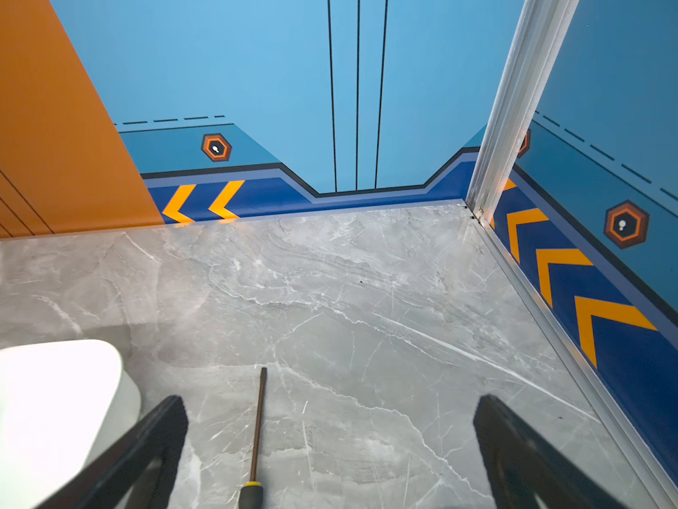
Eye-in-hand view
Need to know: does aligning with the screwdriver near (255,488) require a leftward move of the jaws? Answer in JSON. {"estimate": true}
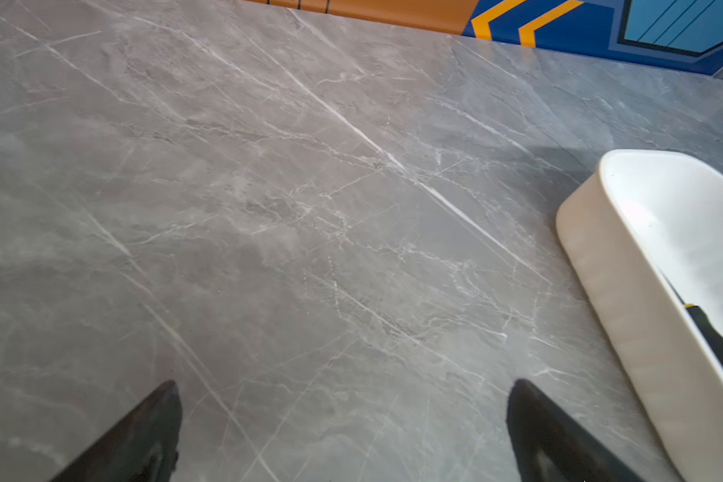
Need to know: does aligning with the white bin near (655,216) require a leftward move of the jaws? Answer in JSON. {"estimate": false}
